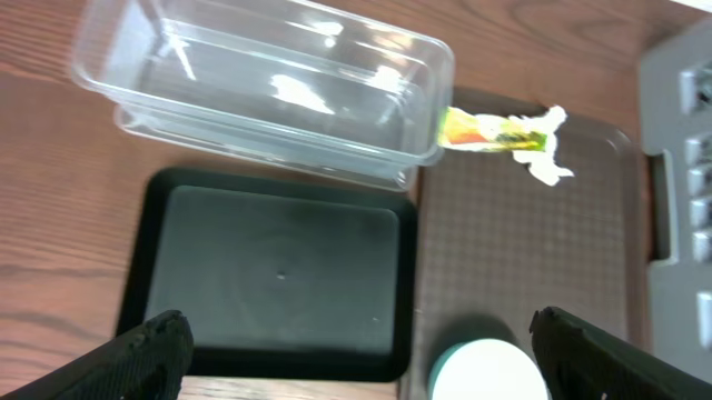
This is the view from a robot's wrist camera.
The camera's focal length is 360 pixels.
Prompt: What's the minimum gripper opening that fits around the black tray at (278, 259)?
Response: Looks like 196 millimeters.

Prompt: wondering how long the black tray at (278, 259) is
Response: Approximately 284 millimeters.

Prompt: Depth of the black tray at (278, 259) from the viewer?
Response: I'd estimate 381 millimeters.

